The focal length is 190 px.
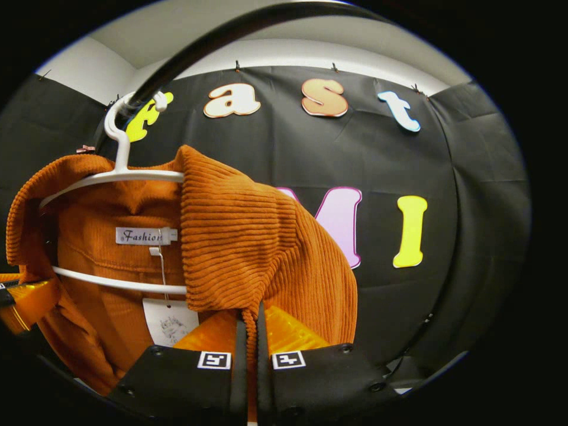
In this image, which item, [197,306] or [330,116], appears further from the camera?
[330,116]

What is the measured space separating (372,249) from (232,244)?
589 millimetres

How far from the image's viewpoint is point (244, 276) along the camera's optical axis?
0.11 metres

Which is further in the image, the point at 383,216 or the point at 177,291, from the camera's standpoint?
the point at 383,216

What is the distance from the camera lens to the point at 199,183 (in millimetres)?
99

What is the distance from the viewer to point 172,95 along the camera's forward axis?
2.023 feet

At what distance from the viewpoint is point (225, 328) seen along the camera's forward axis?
89 millimetres

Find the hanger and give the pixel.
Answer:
(106,177)

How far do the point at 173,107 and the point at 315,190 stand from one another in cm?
73.2

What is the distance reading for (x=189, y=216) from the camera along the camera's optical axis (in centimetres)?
9.2

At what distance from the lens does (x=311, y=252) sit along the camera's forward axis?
143 millimetres

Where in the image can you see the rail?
[201, 47]

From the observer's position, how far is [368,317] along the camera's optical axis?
55.3cm

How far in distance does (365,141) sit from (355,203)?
29.3cm

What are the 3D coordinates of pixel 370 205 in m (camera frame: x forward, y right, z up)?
(0.596, 0.297, 0.032)

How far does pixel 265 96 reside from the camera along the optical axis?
65.0cm

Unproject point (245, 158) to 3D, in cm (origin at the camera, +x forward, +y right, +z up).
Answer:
(60.8, -12.4, 21.0)

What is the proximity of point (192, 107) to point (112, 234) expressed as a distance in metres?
0.77

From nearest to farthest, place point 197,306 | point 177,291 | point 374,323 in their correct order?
point 197,306 < point 177,291 < point 374,323
